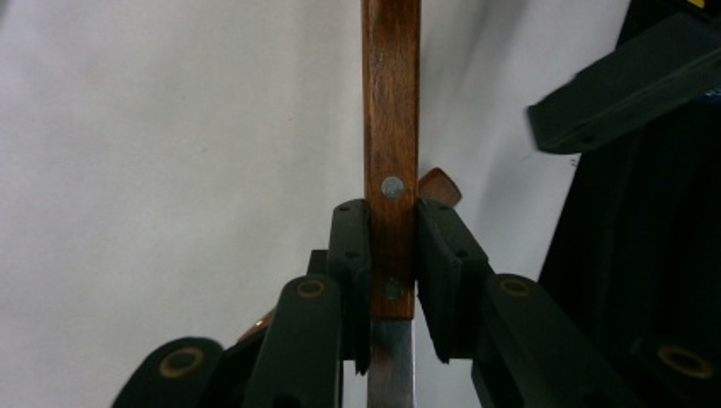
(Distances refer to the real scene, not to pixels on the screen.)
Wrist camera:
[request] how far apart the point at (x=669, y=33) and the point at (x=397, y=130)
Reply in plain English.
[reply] My estimate is 6.8cm.
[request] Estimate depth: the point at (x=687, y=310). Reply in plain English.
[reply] I'd estimate 19.5cm.
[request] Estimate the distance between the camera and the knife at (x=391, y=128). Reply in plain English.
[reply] Approximately 8.5cm.
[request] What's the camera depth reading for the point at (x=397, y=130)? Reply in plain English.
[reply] Depth: 8.5cm.
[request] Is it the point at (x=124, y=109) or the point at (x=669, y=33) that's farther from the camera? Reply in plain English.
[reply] The point at (x=124, y=109) is further.
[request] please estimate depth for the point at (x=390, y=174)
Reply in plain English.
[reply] The camera is 8.6cm from the point at (x=390, y=174).
